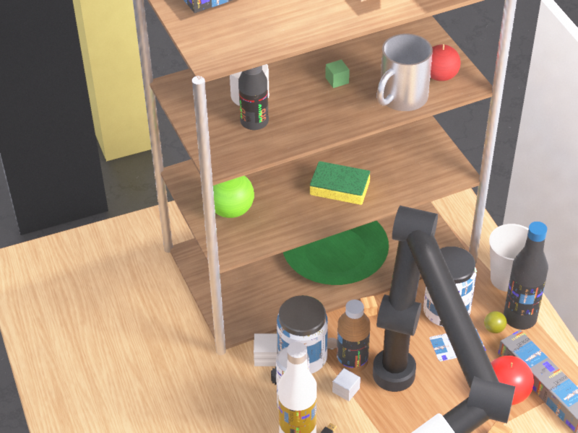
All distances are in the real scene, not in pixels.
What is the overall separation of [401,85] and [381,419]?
55.5cm

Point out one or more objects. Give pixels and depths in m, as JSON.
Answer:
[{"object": "mug", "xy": [404, 72], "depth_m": 1.894}, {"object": "sponge", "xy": [339, 182], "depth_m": 2.090}]

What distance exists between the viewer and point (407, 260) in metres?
1.930

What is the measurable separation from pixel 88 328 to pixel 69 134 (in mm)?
1095

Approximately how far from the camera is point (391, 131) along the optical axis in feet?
7.273

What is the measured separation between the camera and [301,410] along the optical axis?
192.3 cm

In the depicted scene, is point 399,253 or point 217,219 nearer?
point 399,253

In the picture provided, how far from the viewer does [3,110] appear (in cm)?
304.6

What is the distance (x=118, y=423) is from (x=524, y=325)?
718 millimetres

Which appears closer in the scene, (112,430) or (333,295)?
(112,430)

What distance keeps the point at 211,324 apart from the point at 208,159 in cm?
46.6

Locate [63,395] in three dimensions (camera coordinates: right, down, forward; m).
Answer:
(-0.381, 0.302, 2.086)

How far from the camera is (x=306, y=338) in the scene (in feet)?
6.668

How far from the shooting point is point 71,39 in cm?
297.4

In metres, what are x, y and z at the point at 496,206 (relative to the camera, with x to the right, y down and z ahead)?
(0.575, -0.027, 3.422)

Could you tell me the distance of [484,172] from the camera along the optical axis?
2.104 metres

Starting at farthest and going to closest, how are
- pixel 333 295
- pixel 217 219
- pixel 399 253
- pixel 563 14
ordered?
pixel 563 14 → pixel 333 295 → pixel 217 219 → pixel 399 253

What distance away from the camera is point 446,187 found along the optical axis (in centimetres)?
211.9
